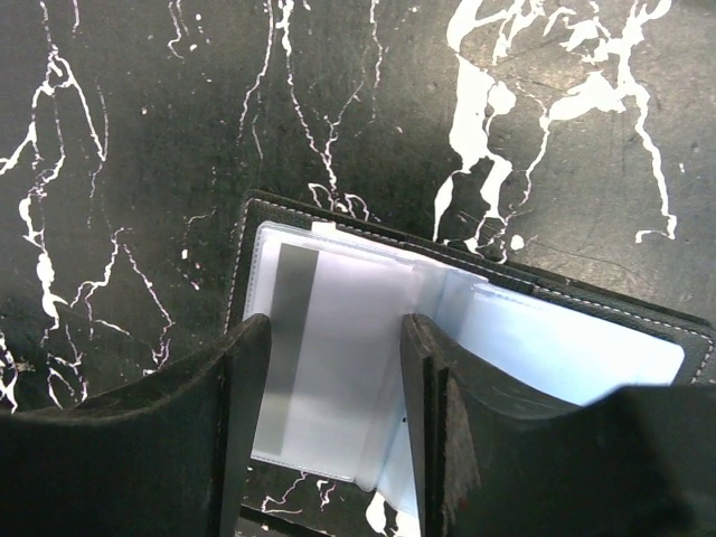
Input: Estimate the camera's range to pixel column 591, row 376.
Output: ~139mm
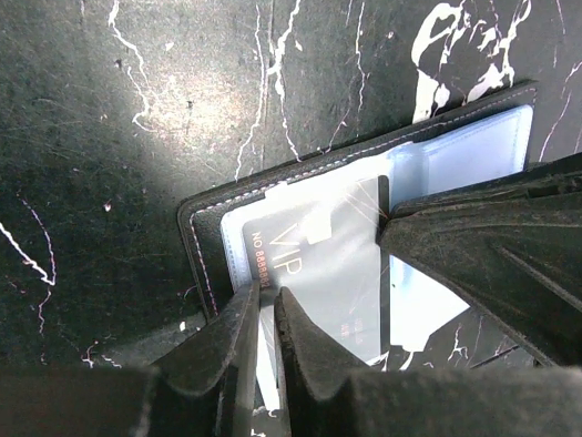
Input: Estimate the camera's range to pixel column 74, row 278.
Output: ~118mm
